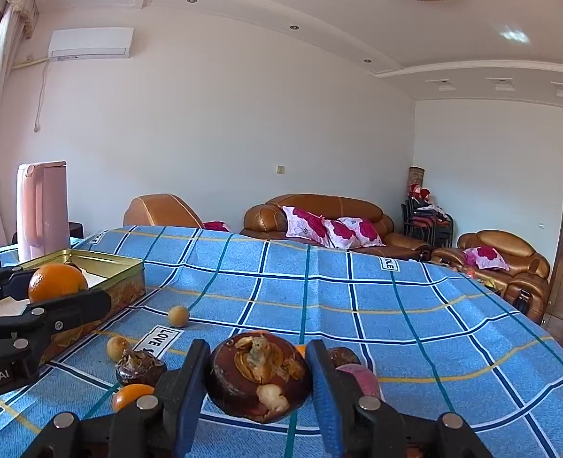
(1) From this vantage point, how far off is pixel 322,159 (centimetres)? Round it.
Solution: It's roughly 343 cm from the lens.
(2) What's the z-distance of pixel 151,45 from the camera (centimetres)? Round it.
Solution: Depth: 218 cm.
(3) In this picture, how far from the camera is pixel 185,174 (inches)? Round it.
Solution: That's 103 in.
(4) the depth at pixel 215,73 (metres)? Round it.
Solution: The camera is 2.59 m from pixel 215,73.
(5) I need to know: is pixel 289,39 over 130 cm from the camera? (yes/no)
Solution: yes
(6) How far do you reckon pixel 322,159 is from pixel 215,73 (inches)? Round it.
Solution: About 63 in, straight-line.
